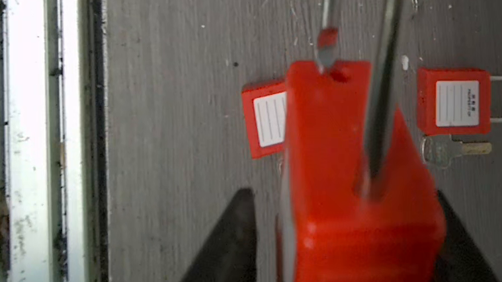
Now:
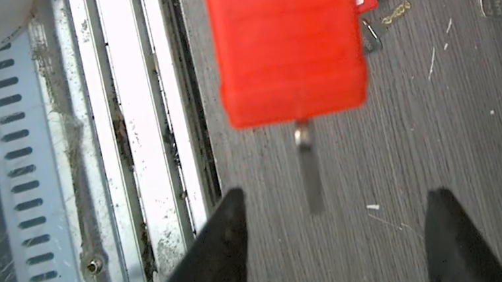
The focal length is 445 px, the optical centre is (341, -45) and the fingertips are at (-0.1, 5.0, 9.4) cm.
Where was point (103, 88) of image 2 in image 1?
out of view
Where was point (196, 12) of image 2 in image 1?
[122, 108]
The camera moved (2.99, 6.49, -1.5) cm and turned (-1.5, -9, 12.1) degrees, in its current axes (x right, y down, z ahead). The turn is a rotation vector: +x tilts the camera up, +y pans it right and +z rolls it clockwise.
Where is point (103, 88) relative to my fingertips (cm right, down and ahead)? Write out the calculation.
Match in image 1: out of view, so can't triangulate
Estimated depth ≈ 30.1 cm
Right of the camera ≈ -16.0 cm
Down from the camera ≈ 8.4 cm
From the fingertips = (right, down, depth) - fingertips = (-16.0, 8.4, 30.1) - (-0.1, 5.0, 9.4) = (-15.9, 3.4, 20.7) cm
Between the fingers? no
